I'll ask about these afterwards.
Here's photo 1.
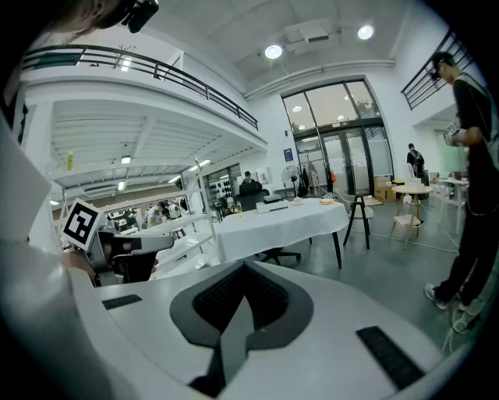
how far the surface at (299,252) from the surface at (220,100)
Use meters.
roughly 3.83 meters
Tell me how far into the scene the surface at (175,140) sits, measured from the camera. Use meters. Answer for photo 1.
roughly 2.51 meters
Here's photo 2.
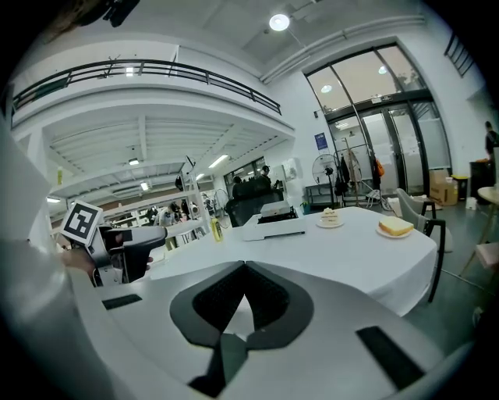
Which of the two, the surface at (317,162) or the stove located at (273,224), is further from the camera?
the surface at (317,162)
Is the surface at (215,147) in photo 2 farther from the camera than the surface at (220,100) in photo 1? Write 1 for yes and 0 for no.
1
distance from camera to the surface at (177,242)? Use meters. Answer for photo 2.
roughly 2.62 meters
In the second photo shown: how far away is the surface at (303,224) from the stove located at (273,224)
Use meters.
roughly 0.15 meters
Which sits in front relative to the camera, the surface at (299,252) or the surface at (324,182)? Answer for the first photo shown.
the surface at (299,252)
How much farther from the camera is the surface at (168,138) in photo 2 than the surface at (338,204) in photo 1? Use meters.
1.29 meters
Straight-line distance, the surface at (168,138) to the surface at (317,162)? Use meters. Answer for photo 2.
roughly 3.83 meters
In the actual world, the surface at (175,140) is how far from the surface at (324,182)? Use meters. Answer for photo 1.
roughly 4.85 meters
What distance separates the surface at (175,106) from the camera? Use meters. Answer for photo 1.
roughly 1.32 meters
